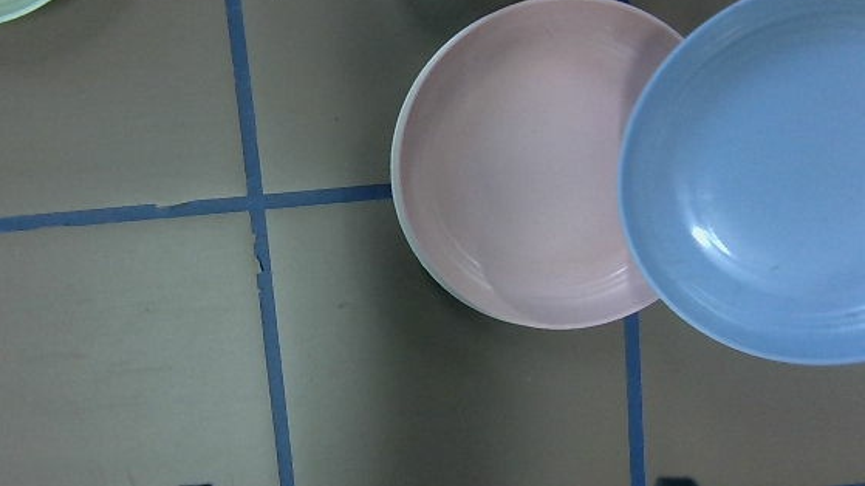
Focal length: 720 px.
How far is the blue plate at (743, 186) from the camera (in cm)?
39.3
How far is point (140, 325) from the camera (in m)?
0.48
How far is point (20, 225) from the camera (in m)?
0.47
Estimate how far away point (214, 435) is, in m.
0.49
